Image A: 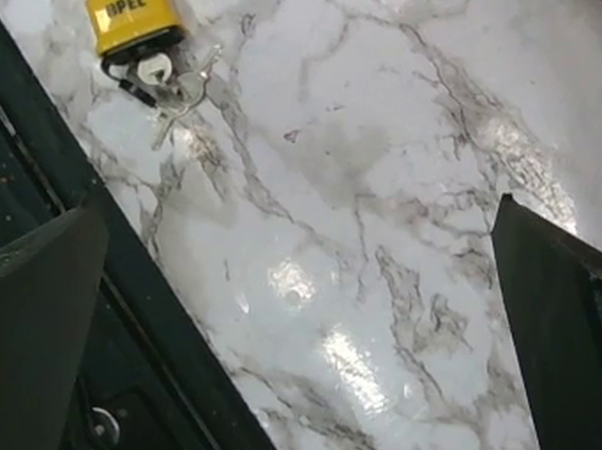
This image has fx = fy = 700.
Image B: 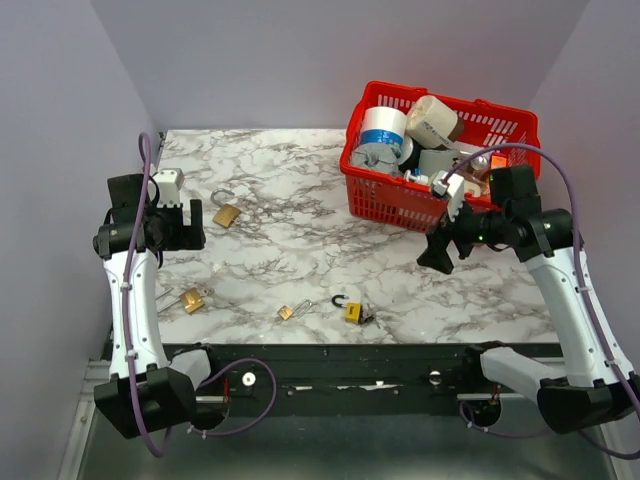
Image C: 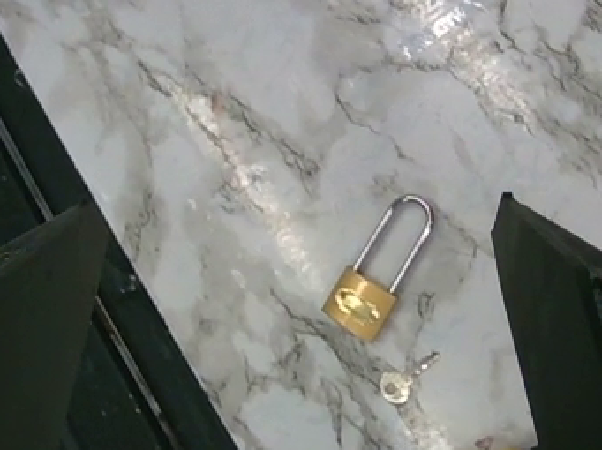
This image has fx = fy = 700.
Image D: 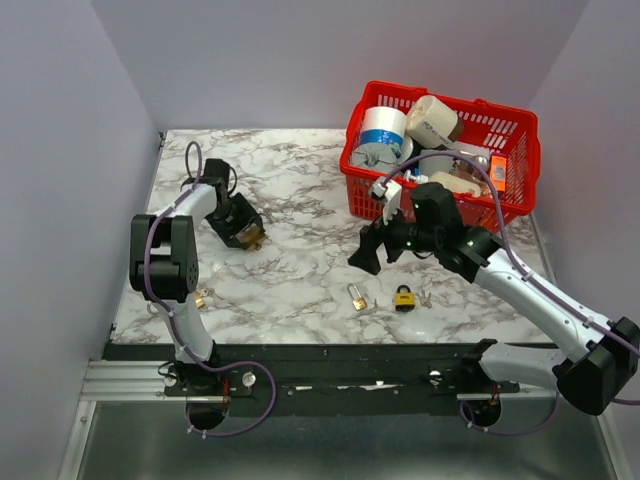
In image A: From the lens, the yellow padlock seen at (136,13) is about 37.7 centimetres away.
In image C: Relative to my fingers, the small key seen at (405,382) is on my right.
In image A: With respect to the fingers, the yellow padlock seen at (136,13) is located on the left.
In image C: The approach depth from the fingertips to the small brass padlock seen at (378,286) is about 7.9 centimetres.
